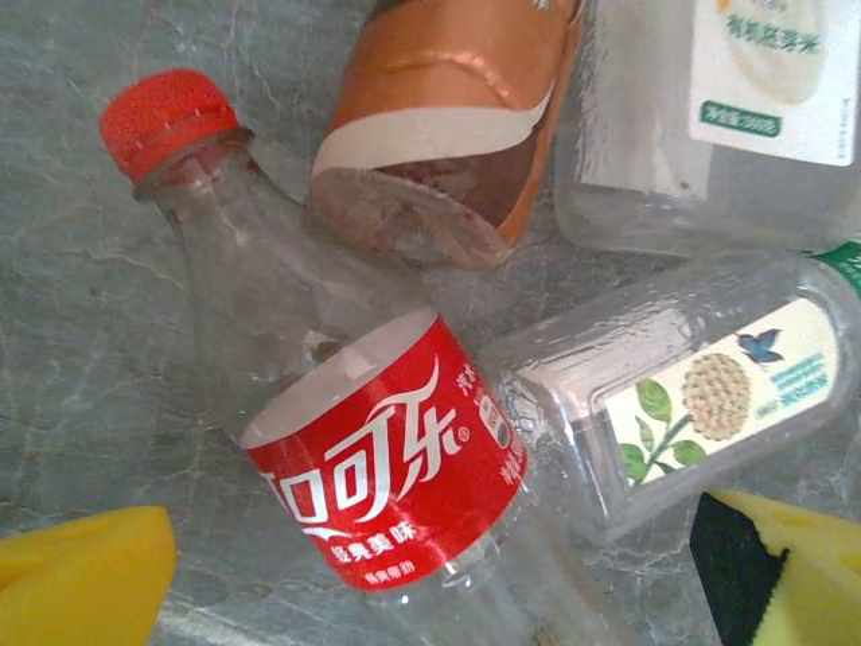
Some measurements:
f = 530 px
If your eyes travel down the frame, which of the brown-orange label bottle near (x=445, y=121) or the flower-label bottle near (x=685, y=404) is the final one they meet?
the flower-label bottle
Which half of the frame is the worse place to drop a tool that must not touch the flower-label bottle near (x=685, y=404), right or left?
right
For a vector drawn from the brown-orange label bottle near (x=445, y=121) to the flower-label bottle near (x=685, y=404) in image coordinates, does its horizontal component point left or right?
right
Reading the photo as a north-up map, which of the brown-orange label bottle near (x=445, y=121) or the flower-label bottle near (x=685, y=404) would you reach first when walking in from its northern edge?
the brown-orange label bottle
